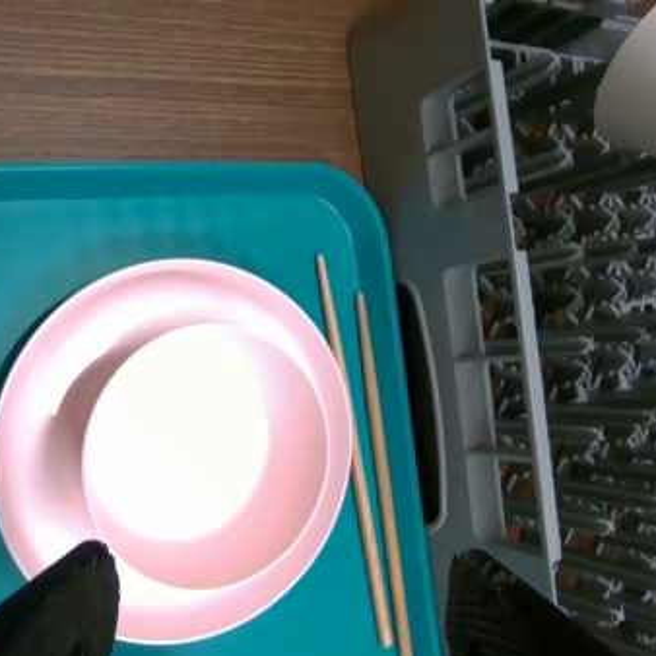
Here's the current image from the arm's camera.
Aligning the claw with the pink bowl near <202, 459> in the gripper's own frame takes 4.3 centimetres left and 12.5 centimetres down.
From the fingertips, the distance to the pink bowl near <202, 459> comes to 24.2 centimetres.
